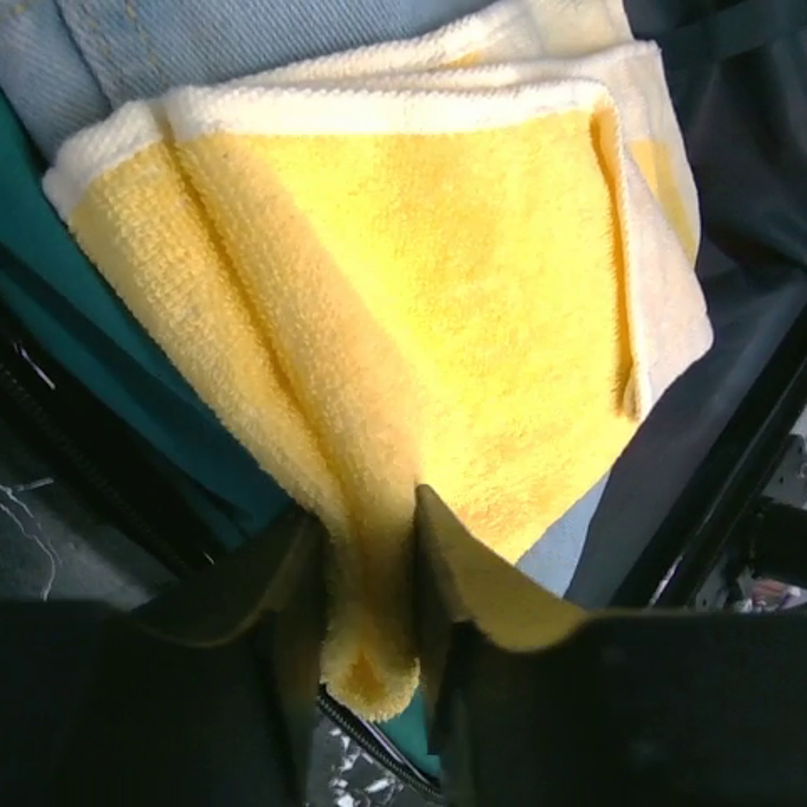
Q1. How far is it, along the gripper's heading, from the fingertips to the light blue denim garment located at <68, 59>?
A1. About 0.030 m

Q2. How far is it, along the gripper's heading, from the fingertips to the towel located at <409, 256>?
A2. About 0.033 m

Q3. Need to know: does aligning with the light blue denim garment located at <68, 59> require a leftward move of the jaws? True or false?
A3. True

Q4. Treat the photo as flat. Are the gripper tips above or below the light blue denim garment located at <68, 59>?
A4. Below

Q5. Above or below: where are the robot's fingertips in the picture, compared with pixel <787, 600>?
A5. Above

